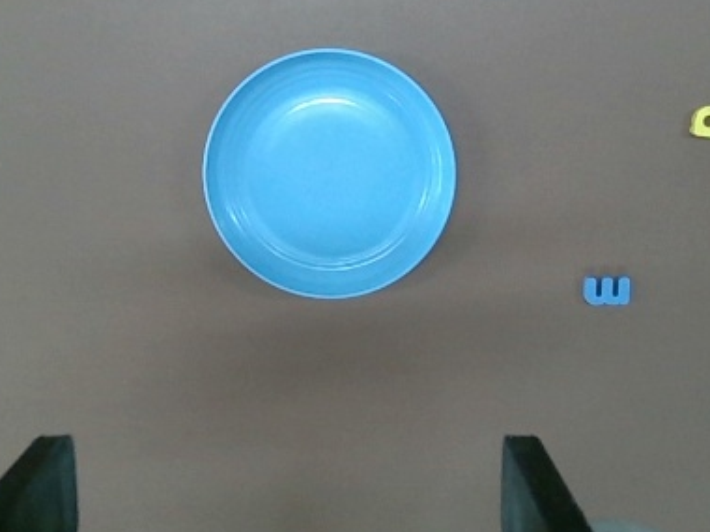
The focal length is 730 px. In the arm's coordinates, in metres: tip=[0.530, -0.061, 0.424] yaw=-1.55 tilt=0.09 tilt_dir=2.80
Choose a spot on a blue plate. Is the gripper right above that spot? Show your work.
Blue plate: pixel (329, 174)
Spot straight below the gripper: (341, 163)
Offset right in the picture ≈ -0.009 m
Offset up in the picture ≈ -0.009 m
Picture right, in the arm's axes = (cos(yaw), sin(yaw)) = (cos(-1.55), sin(-1.55)) = (0.021, -1.000)
Picture up, in the arm's axes = (-sin(yaw), cos(yaw)) = (1.000, 0.021)
Move = offset right × picture right + offset up × picture up = -0.009 × (0.021, -1.000) + (-0.009) × (1.000, 0.021) = (-0.009, 0.009) m
Goal = tip + move = (0.530, -0.061) + (-0.009, 0.009) = (0.521, -0.052) m
Length of the move = √((-0.009)² + 0.009²) = 0.013 m
Lined up (within 0.02 m)? 0.013 < 0.02, so yes
